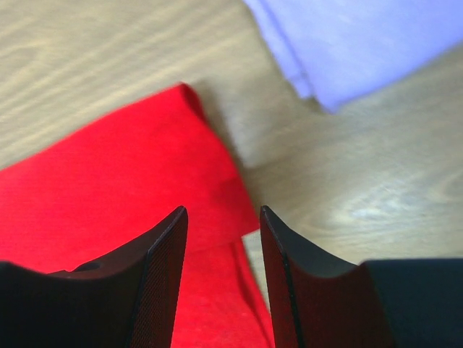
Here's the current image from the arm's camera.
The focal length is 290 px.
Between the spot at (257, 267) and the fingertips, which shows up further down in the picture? The spot at (257, 267).
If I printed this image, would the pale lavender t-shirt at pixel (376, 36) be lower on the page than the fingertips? No.
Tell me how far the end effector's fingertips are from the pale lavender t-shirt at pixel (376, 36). Approximately 107 mm.
